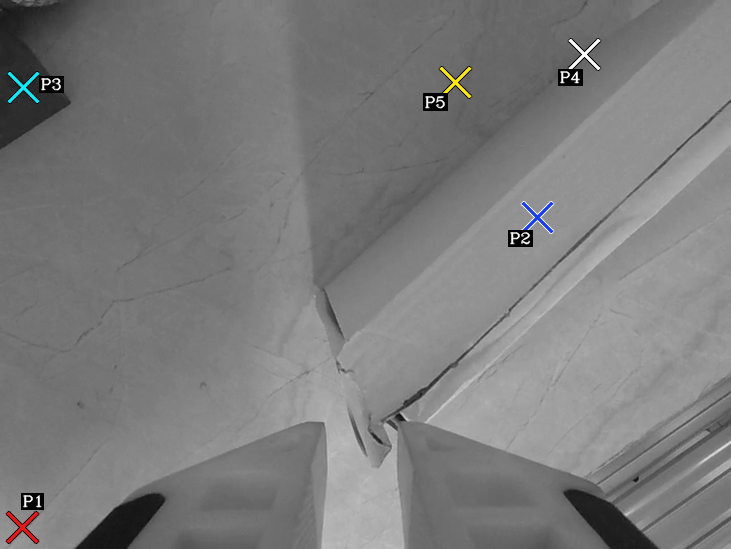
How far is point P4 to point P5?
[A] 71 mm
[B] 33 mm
A
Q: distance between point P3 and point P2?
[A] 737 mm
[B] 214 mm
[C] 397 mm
B
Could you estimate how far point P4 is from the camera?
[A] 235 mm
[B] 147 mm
A
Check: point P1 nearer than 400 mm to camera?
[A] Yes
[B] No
A
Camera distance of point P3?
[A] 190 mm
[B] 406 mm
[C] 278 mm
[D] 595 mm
A
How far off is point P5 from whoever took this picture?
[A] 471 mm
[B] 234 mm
B
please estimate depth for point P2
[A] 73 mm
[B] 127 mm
B
